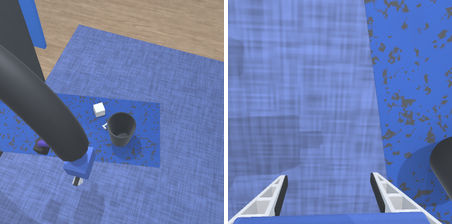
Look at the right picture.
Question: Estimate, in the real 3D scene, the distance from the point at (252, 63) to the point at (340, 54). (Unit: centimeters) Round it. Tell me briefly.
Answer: Measured point to point, the point at (252, 63) and the point at (340, 54) are 9 cm apart.

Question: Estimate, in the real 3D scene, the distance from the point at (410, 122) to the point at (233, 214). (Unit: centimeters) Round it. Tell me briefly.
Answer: Measured point to point, the point at (410, 122) and the point at (233, 214) are 25 cm apart.

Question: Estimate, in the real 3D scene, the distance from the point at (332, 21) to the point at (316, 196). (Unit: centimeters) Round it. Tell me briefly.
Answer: Measured point to point, the point at (332, 21) and the point at (316, 196) are 21 cm apart.

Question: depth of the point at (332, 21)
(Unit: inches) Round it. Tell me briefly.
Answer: Measured from the camera, the point at (332, 21) is 7 in away.

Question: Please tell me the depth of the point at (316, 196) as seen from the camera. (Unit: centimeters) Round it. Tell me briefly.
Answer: Relative to the camera, the point at (316, 196) sits at a depth of 25 cm.

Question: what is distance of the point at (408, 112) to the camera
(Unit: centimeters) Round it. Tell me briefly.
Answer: In camera coordinates, the point at (408, 112) has a depth of 22 cm.

